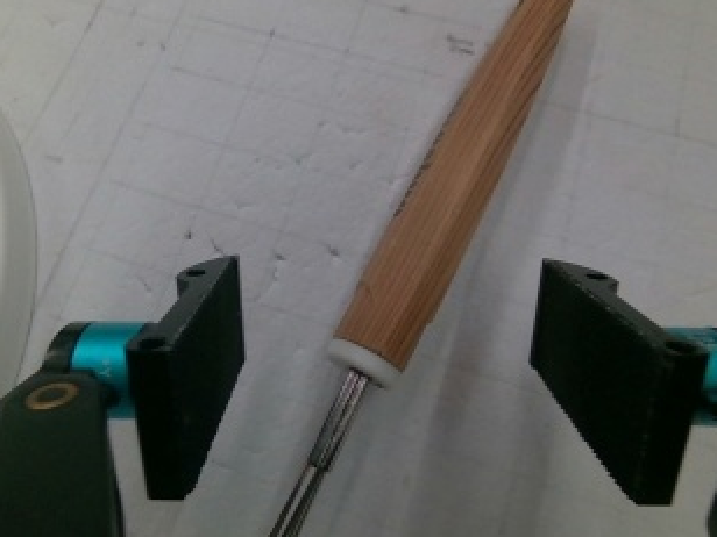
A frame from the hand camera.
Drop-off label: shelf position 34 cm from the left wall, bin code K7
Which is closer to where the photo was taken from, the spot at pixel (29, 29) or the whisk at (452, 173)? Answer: The whisk at (452, 173).
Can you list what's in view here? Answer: A wooden-handled utensil, two gripper fingers, a white curved object's edge, and a marked white surface.
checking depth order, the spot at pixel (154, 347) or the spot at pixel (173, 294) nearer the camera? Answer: The spot at pixel (154, 347).
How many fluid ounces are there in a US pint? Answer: There are 16 US fluid ounces in a US pint.
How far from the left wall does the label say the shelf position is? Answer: The label says it is 34 cm from the left wall.
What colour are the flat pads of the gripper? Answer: The gripper pads are black.
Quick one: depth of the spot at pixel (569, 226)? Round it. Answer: Approximately 13 cm.
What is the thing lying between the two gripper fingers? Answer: It is a utensil with a long handle and a thin metal shaft, probably a whisk.
